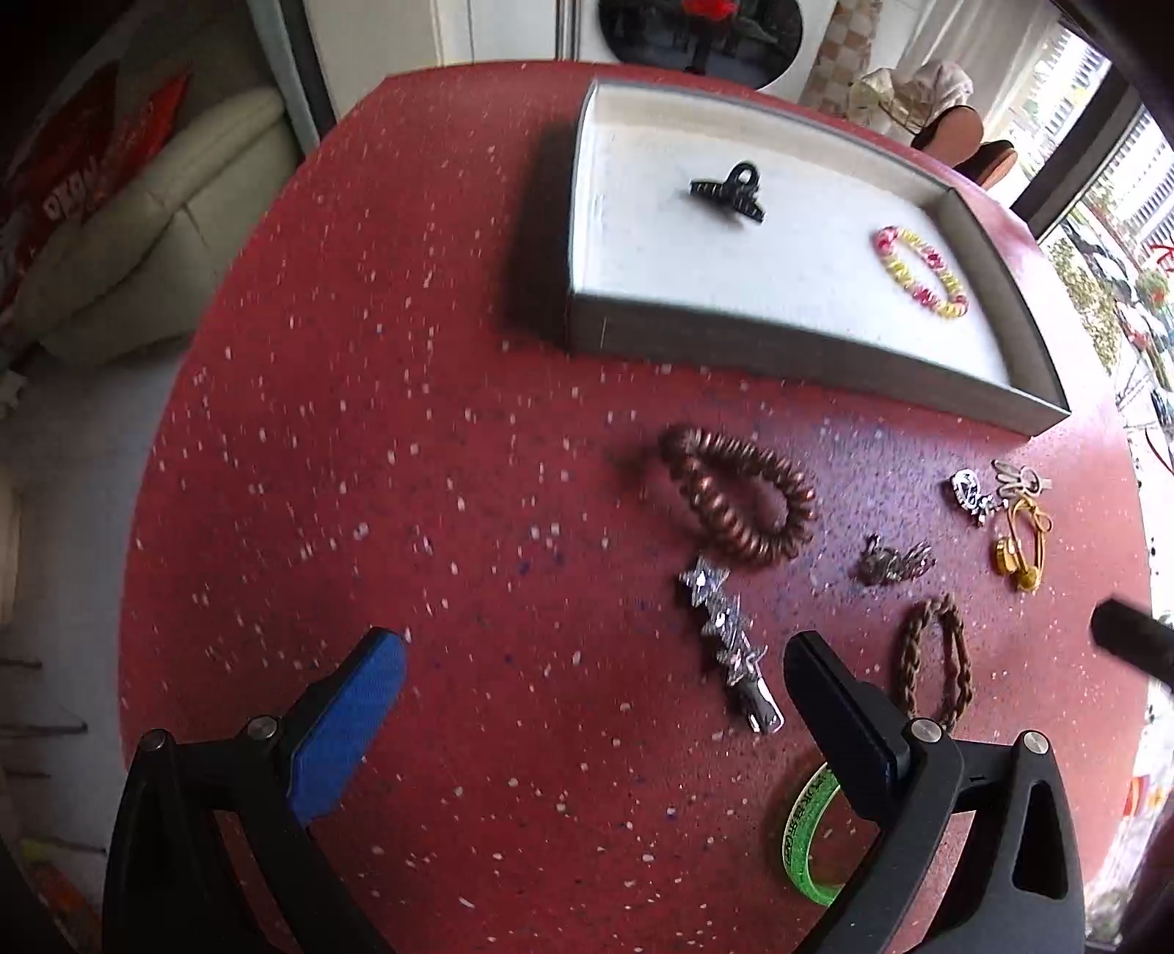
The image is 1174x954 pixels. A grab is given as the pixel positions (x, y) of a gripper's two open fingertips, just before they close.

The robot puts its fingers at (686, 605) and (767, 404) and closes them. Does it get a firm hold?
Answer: Yes

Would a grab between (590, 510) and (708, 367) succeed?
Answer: No

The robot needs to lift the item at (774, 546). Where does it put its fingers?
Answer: [[693, 569], [767, 429]]

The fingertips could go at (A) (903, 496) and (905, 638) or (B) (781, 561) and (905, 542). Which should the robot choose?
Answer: A

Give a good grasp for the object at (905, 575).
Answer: [[897, 520], [903, 608]]

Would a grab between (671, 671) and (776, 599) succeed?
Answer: Yes

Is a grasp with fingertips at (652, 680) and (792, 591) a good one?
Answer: Yes

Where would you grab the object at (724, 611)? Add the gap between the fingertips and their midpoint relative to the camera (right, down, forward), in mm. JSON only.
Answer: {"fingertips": [[681, 674], [781, 623]], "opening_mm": 38, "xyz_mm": [46, 47, 136]}

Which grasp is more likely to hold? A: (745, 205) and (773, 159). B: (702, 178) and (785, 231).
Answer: B

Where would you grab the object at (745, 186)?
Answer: [[667, 167], [797, 230]]

